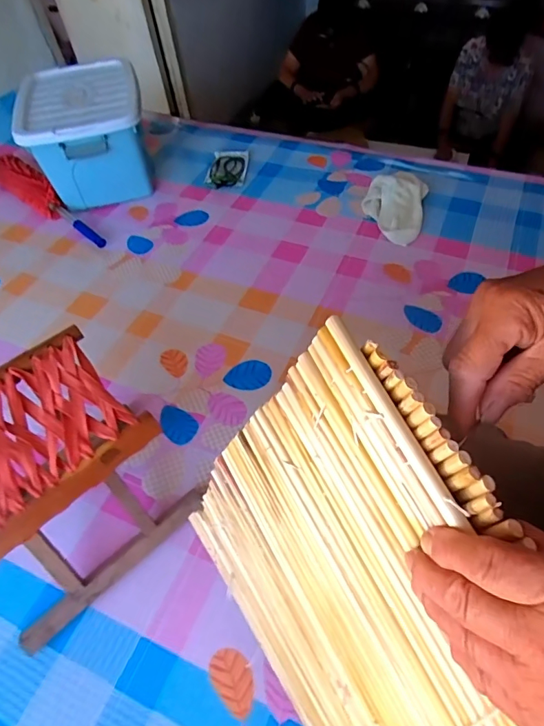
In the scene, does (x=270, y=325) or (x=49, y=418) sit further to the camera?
(x=270, y=325)

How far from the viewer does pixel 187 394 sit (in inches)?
34.12

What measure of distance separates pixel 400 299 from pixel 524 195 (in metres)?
0.445

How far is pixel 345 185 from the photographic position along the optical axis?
115.8 cm

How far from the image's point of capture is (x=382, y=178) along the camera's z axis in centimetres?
109.3

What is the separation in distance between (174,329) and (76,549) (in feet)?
1.438

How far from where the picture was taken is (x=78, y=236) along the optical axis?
114.6 centimetres

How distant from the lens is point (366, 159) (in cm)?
121.6

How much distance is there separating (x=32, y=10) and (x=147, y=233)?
0.885m

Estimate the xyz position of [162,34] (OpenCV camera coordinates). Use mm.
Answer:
(-462, -1401, 1899)

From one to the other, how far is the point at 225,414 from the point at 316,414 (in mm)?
569

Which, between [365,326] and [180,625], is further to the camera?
[365,326]

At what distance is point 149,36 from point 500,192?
163.5 cm

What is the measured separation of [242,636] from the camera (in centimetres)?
65.0

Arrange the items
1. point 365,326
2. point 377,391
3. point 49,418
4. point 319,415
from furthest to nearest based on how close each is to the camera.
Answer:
point 365,326 → point 49,418 → point 319,415 → point 377,391

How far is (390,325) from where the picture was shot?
941 millimetres

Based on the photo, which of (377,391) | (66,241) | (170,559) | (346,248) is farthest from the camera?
(66,241)

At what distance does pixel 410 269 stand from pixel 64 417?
29.18 inches

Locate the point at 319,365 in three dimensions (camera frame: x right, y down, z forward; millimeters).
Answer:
(30, 1, 279)

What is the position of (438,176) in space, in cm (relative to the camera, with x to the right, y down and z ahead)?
(43.8, -48.7, 114.5)

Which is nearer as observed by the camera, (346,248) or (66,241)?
(346,248)

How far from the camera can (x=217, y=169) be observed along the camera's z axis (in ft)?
4.105

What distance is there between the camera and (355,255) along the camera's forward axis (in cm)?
103.2
